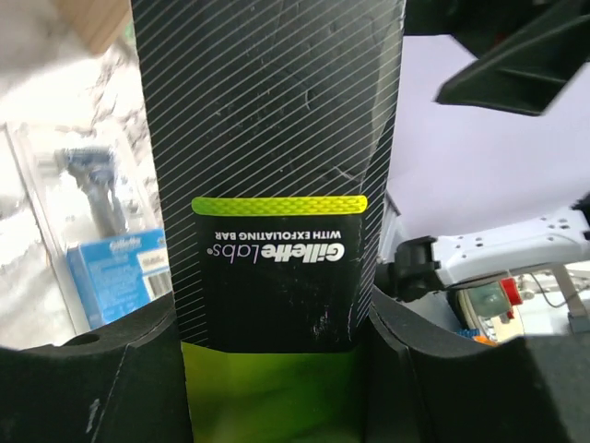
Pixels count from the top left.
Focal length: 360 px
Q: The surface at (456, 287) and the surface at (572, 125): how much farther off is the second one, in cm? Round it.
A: approx. 12 cm
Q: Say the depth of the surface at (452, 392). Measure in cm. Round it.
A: approx. 5 cm
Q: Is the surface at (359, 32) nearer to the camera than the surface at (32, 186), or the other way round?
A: the surface at (359, 32)
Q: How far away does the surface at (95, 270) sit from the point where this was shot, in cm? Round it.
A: approx. 29 cm
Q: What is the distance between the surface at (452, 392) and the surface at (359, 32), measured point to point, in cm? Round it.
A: approx. 6 cm
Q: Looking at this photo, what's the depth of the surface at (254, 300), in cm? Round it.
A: approx. 9 cm
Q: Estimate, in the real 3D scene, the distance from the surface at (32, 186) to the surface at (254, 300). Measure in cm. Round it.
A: approx. 29 cm
